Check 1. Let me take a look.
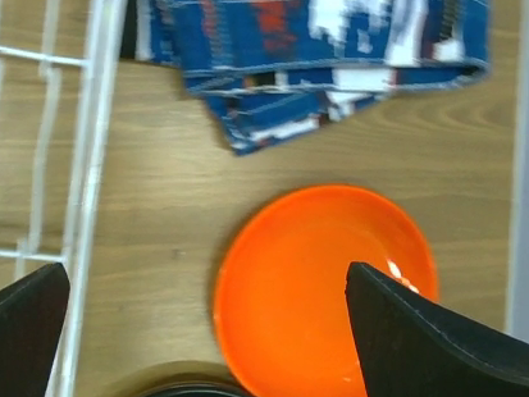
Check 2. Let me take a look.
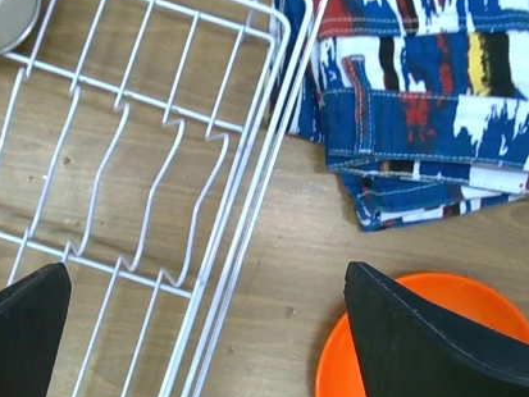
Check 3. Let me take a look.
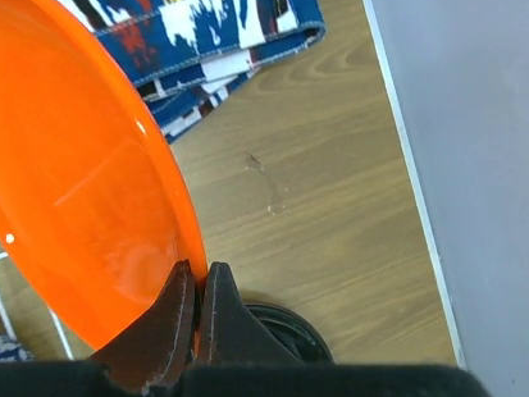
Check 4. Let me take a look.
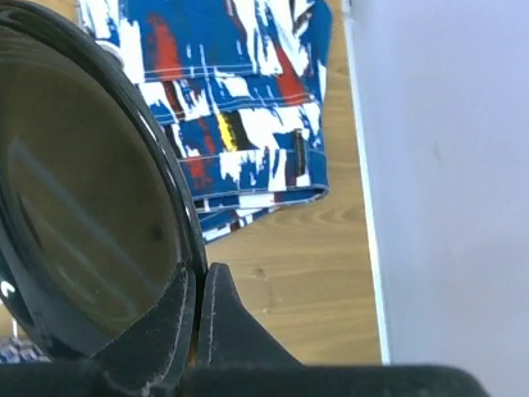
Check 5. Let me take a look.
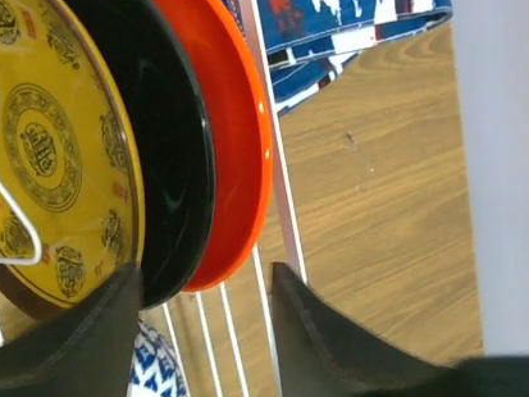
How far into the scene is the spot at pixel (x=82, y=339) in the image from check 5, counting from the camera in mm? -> 87 millimetres
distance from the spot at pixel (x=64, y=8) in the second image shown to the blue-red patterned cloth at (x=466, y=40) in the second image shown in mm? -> 258 millimetres
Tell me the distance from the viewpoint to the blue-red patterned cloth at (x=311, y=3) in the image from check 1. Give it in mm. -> 283 millimetres
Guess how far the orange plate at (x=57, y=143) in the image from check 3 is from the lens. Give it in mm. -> 178 millimetres
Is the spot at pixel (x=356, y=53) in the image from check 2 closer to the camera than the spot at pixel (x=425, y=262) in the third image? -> Yes
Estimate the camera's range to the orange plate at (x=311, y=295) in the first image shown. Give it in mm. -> 334 millimetres
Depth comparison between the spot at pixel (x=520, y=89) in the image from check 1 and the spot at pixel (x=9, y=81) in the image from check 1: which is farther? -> The spot at pixel (x=520, y=89) in the image from check 1
